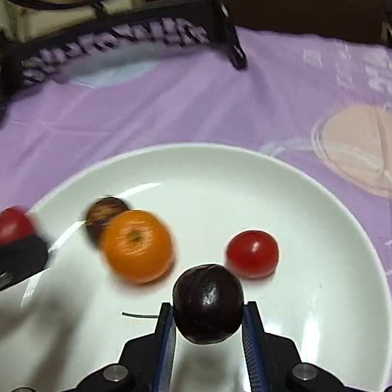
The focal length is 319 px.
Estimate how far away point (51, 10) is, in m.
0.33
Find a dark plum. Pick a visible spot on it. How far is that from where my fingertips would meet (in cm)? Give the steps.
Where the fingertips would meet: pixel (213, 319), depth ≈ 12.9 cm
Dark plum: pixel (208, 310), depth ≈ 11.0 cm
Forward = object depth - fingertip depth = 11.0 - 12.9 = -1.9 cm
Right of the fingertips ≈ -0.2 cm
Down from the fingertips ≈ -0.9 cm
Distance = √(forward² + right² + down²) = √((-1.9)² + (-0.2)² + (-0.9)²) = 2.1 cm
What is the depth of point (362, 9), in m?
0.76
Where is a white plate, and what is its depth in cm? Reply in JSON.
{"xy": [345, 225], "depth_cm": 19.0}
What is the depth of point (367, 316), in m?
0.16
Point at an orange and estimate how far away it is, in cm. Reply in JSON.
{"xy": [139, 246], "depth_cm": 18.3}
